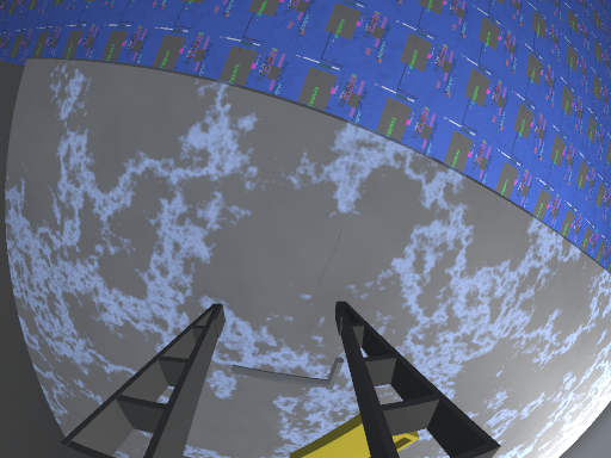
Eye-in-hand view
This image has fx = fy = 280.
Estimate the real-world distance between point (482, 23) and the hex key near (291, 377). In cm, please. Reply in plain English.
In the real scene, point (482, 23) and the hex key near (291, 377) are separated by 123.2 cm, point to point.
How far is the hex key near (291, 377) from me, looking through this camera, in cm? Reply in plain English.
The camera sees the hex key near (291, 377) at a depth of 17.6 cm.
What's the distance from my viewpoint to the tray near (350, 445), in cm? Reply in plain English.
From the viewpoint of this photo, the tray near (350, 445) is 20.7 cm away.
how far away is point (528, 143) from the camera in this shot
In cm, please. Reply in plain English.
From where the picture was taken, point (528, 143) is about 82.3 cm away.
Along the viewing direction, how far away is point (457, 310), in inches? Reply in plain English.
Point (457, 310) has a depth from the camera of 6.7 in.
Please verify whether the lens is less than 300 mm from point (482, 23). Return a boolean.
False
